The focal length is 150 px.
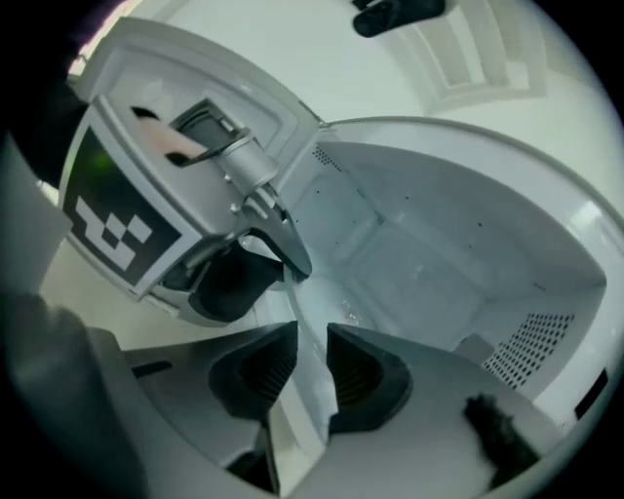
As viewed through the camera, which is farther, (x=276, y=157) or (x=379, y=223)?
(x=379, y=223)

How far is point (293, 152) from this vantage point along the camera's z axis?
0.189 meters

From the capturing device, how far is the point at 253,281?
0.419 feet

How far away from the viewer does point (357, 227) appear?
12.99 inches

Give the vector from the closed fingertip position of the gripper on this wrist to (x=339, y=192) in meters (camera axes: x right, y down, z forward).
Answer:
(0.056, -0.156, 0.146)

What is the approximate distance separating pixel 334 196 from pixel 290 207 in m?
0.084

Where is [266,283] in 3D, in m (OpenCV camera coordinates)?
(-0.045, 0.034, 0.140)

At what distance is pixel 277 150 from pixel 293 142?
0.085 ft

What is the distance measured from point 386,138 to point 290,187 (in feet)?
0.522

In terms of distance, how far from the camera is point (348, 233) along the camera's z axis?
0.334 m

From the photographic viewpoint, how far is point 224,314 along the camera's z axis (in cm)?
10.9

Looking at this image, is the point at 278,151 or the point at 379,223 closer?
the point at 278,151

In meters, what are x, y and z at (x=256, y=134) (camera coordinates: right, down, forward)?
(-0.074, -0.153, 0.158)

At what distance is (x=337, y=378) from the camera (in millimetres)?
67

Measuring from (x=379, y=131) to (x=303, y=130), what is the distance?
0.118 meters

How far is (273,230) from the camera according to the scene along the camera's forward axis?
124 millimetres

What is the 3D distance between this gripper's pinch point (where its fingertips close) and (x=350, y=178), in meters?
0.231

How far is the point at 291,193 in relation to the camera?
0.743ft

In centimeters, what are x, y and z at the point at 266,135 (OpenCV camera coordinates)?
(-6.2, -15.2, 16.3)

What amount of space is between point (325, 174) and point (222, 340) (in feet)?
0.795

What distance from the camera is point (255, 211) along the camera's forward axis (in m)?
0.112

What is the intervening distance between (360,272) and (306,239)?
0.198 meters

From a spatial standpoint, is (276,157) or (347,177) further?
(347,177)

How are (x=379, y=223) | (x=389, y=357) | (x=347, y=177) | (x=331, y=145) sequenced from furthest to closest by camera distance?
1. (x=379, y=223)
2. (x=347, y=177)
3. (x=331, y=145)
4. (x=389, y=357)

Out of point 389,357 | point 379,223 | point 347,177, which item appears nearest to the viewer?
point 389,357

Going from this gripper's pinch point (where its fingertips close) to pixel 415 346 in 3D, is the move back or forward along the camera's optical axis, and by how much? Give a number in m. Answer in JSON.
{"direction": "back", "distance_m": 0.062}

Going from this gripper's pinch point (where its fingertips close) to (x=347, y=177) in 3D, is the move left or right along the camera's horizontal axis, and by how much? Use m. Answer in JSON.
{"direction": "right", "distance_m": 0.067}
